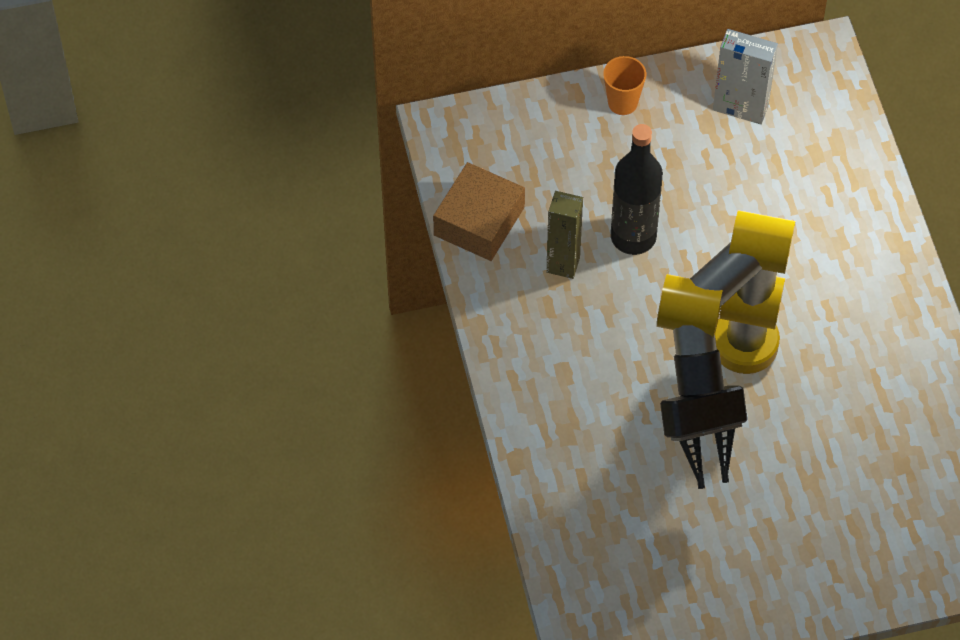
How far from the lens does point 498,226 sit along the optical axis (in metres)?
4.538

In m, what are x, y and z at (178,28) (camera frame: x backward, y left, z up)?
(-5.922, 0.634, 0.613)

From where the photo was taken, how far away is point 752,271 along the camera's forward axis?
4223mm

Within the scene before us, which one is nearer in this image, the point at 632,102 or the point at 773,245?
the point at 773,245

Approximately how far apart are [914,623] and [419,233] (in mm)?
1465

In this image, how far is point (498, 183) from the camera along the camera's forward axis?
4579 millimetres

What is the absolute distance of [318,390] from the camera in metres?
5.486

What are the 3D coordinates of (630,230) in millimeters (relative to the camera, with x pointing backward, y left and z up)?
(-4520, -241, 144)

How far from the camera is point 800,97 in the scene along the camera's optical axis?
4737 mm

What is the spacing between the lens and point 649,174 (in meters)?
4.407

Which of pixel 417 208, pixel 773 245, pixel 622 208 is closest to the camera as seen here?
pixel 773 245

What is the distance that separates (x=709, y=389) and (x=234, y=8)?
207.3 cm

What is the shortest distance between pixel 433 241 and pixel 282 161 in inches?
47.91

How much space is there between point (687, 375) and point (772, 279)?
0.676 ft

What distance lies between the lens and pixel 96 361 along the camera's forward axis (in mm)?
5521

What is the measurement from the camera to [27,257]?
5.641 metres
